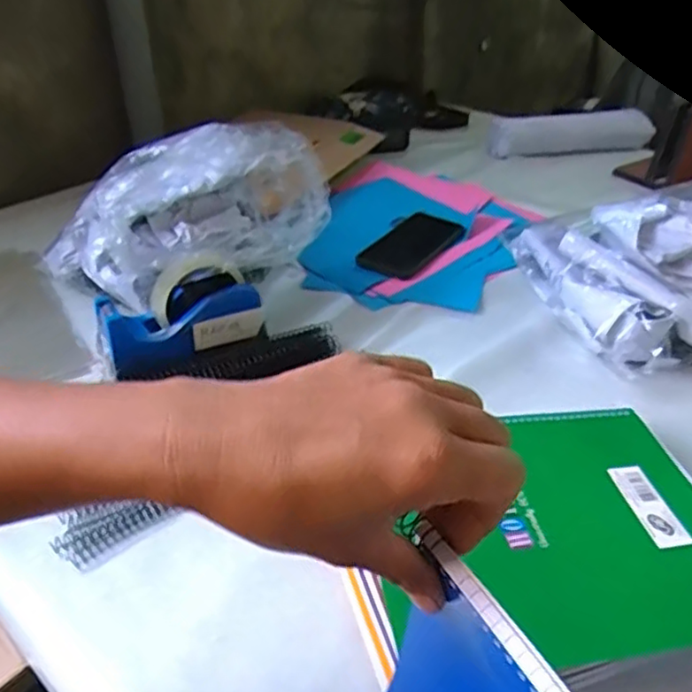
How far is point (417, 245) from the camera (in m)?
0.851
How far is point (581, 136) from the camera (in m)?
1.137
